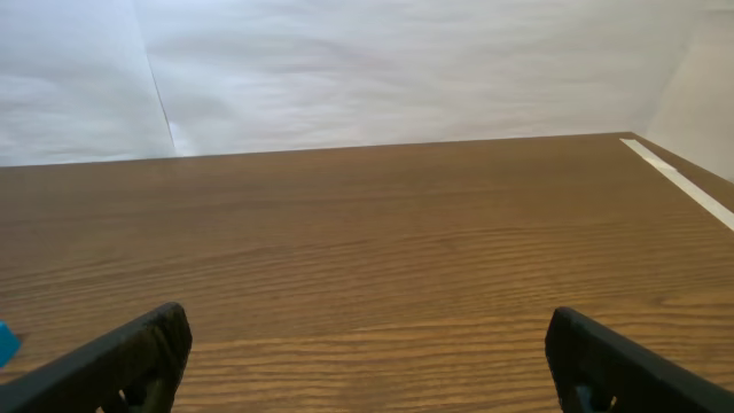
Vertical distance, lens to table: 253 millimetres
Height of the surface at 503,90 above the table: 82 millimetres
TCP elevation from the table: 173 millimetres
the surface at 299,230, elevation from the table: 0 millimetres
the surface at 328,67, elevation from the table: 128 millimetres
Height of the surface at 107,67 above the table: 142 millimetres
